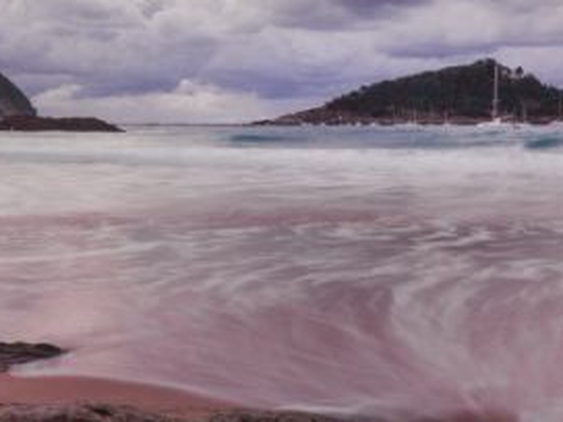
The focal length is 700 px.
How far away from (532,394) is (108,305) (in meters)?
2.77

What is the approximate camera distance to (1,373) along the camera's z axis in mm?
3131

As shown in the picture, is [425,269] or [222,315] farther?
[425,269]

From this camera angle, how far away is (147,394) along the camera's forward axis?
317 cm

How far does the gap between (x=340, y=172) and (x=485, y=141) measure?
3220cm

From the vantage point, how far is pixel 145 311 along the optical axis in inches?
187

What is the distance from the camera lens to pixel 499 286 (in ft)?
19.1

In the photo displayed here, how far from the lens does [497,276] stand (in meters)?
6.21

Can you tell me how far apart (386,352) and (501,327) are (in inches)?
42.2

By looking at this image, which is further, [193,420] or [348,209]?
[348,209]

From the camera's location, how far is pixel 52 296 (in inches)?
198

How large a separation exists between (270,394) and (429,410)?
0.72 m

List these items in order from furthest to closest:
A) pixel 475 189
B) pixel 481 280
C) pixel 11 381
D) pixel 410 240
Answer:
pixel 475 189 > pixel 410 240 > pixel 481 280 > pixel 11 381

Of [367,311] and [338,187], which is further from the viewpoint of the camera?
[338,187]

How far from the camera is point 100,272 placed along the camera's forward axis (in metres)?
5.98

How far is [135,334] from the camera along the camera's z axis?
4210 millimetres

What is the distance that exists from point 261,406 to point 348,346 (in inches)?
44.9

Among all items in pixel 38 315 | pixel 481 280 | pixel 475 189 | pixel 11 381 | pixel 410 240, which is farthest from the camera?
pixel 475 189

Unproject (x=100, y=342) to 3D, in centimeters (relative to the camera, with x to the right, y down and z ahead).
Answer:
(-101, 72, 398)

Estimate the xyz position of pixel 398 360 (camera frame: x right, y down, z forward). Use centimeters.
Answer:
(63, 80, 388)

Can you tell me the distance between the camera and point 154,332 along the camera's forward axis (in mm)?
4290

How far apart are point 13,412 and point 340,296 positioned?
11.2ft

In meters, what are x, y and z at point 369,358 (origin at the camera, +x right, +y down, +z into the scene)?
(0.48, 0.79, 3.92)
